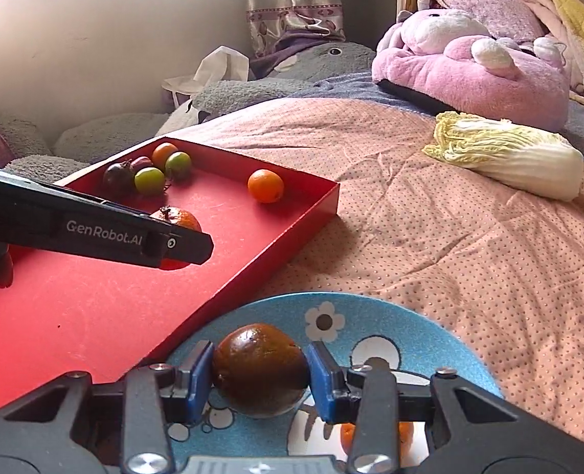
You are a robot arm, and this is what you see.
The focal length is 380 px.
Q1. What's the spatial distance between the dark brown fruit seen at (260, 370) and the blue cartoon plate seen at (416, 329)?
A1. Straight line: 147 millimetres.

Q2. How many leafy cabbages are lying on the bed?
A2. There is one cabbage.

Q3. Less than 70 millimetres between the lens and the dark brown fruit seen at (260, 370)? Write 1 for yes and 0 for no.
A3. 0

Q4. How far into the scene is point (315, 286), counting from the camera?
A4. Maybe 279 millimetres.

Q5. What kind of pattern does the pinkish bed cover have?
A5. It is covered in small dark dots.

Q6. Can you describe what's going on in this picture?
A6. A gripper holds a shiny brown round object over a blue patterned plate, beside a red tray of small round fruits on a bed with a cabbage and a pink plush toy in the background.

